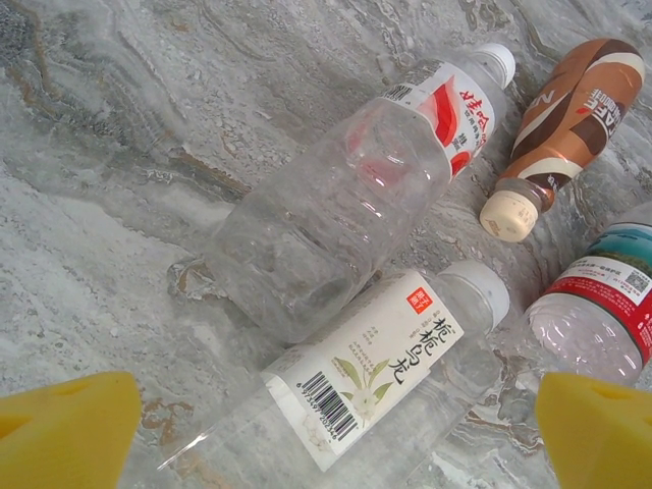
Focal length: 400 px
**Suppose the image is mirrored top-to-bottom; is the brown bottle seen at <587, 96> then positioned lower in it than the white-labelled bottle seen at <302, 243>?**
yes

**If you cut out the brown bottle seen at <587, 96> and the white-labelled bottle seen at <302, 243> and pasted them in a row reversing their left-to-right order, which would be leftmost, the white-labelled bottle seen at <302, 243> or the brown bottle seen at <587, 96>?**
the brown bottle

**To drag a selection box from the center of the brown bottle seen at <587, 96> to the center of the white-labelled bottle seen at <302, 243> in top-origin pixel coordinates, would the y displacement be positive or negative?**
positive

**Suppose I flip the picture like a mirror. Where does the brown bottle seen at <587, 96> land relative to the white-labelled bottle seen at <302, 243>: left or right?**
left

